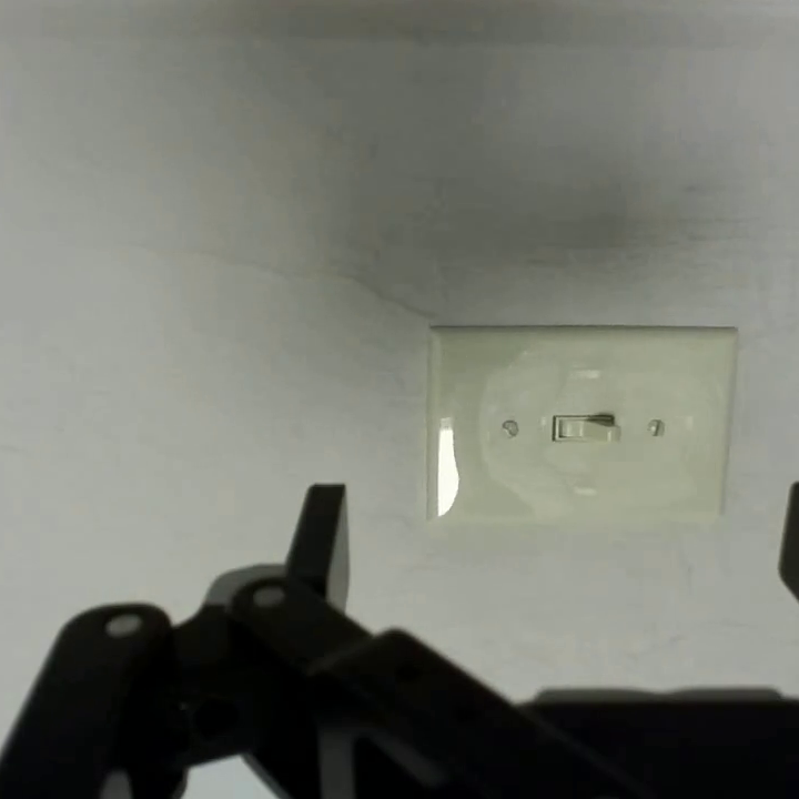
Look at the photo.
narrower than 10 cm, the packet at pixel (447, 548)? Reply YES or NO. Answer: I can't spot any packet.
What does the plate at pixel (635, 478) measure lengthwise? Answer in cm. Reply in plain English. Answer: 12.3 cm, roughly.
